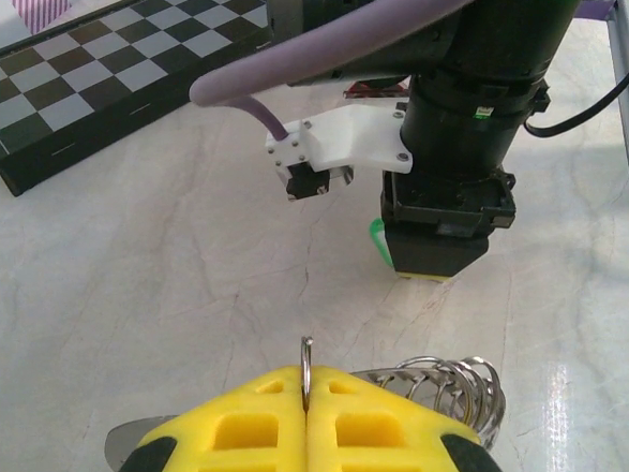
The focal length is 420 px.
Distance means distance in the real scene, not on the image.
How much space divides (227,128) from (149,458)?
1.285 feet

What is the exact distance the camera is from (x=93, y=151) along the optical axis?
0.401 meters

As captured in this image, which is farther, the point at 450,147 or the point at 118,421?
the point at 118,421

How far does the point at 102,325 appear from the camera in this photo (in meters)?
0.298

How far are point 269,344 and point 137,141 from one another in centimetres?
25.6

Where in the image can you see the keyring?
[306,351]

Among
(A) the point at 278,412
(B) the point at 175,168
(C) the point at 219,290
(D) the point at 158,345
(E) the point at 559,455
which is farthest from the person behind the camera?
(B) the point at 175,168

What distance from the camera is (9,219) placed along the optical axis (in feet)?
1.176

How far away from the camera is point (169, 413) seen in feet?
0.859

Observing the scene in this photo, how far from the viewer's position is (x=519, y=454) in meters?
0.243

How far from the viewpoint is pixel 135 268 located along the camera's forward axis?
0.325m

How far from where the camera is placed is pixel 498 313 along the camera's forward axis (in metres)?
0.294

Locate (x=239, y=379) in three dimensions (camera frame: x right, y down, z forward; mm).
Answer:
(-49, 93, 274)

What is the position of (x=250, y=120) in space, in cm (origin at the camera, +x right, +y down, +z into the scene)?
(-6.6, -11.7, 42.5)

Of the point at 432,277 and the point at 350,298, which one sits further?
the point at 350,298

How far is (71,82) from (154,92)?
8.5 cm

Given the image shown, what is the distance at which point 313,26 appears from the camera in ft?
0.444

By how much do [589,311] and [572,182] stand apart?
123mm
